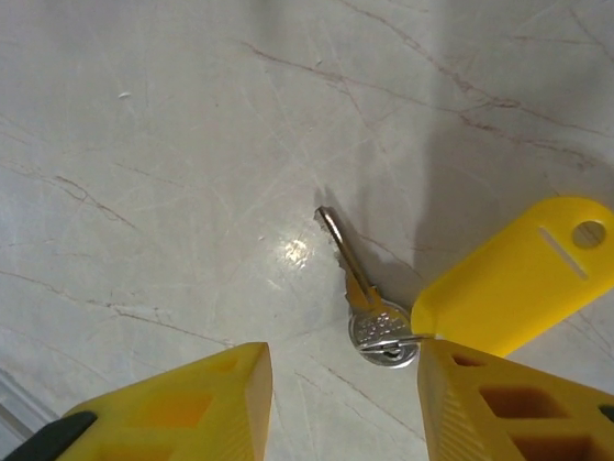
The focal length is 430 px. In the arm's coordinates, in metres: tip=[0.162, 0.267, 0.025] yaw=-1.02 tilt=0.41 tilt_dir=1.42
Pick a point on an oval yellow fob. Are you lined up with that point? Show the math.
Oval yellow fob: pixel (562, 253)
Spot straight below the gripper: (362, 332)
Gap right in the picture ≈ 0.042 m
Gap up in the picture ≈ 0.026 m
Picture right, in the arm's axes = (cos(yaw), sin(yaw)) = (cos(-1.02), sin(-1.02)) = (0.523, -0.852)
Picture up, in the arm's axes = (-sin(yaw), cos(yaw)) = (0.852, 0.523)
Move = gap right × picture right + gap up × picture up = 0.042 × (0.523, -0.852) + 0.026 × (0.852, 0.523) = (0.044, -0.022) m
Goal = tip + move = (0.162, 0.267) + (0.044, -0.022) = (0.206, 0.245) m
Distance to move = √(0.044² + (-0.022)²) = 0.049 m
Lined up (within 0.02 m)? 0.049 ≥ 0.02, so no
